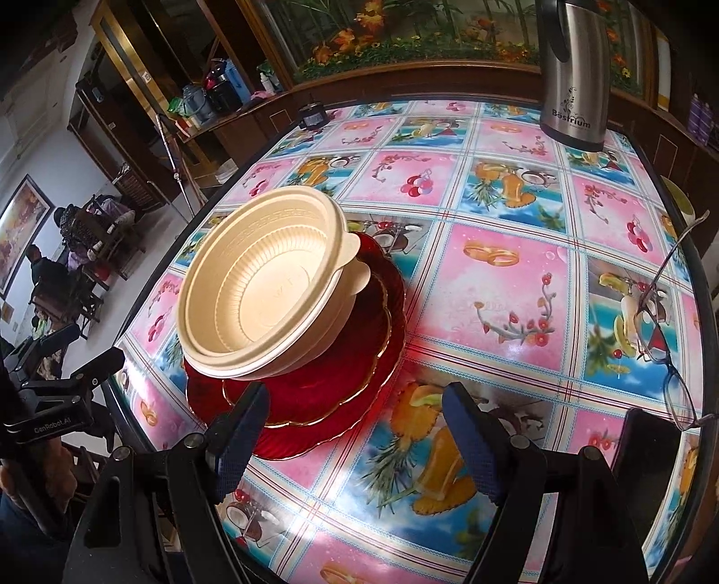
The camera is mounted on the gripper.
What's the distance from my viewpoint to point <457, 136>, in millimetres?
363 millimetres
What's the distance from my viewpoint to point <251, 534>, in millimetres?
163 millimetres
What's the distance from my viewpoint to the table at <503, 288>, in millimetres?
218 millimetres
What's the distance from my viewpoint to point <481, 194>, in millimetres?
281 millimetres
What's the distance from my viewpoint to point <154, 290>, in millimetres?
405 millimetres
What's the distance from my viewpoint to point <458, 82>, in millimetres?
827 millimetres
